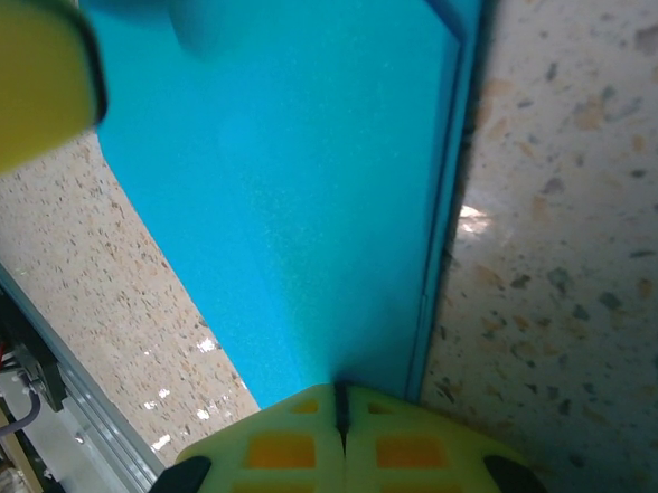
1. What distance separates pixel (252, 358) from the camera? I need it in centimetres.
The depth is 11.3 centimetres.
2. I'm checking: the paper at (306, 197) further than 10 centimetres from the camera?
no
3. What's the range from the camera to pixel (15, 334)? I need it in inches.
Depth: 12.9 inches.
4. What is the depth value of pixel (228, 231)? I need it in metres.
It's 0.095 metres away.
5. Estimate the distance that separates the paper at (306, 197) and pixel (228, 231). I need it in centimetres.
Best guess: 2.8 centimetres.
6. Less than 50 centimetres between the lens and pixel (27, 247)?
yes
